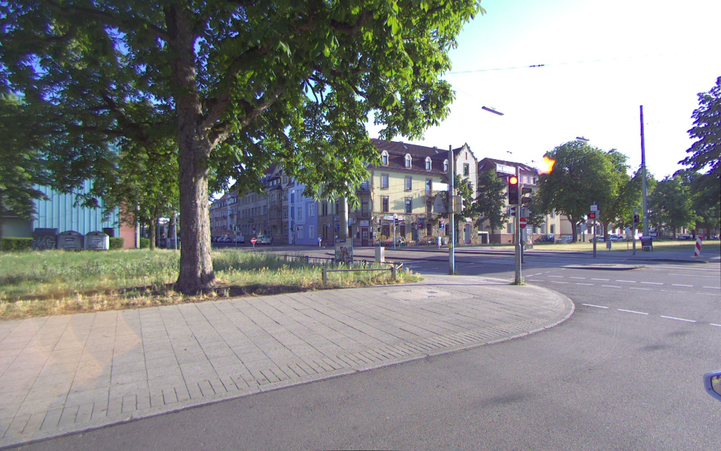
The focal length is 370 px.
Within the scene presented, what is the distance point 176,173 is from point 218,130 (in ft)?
4.19

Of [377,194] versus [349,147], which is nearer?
[349,147]

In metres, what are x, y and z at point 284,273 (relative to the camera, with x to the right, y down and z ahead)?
(-2.12, 1.18, 10.00)

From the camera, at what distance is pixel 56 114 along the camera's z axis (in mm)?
10180

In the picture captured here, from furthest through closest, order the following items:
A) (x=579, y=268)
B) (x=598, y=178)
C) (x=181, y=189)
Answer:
(x=598, y=178), (x=579, y=268), (x=181, y=189)

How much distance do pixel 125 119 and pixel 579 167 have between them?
205ft

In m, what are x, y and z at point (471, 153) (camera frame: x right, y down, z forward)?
(19.67, -13.10, 67.09)

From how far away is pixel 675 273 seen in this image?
12563 mm

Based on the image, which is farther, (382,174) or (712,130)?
(382,174)

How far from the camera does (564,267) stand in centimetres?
1484

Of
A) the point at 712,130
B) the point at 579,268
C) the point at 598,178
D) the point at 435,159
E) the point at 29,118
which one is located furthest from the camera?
the point at 435,159

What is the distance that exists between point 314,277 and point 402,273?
3178mm

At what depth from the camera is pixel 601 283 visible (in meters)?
10.9

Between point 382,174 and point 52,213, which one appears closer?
point 52,213

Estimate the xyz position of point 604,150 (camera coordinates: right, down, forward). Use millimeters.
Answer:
(37947, -11674, 58053)

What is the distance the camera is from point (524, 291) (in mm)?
8858

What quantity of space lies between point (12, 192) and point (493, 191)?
4852 centimetres

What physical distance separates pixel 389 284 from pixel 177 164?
541cm

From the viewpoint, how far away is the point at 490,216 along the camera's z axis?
160 ft

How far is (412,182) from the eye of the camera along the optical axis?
197 ft

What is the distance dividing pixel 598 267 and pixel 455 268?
5557 millimetres

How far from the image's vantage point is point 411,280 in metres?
9.93

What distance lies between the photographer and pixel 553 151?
60.4m
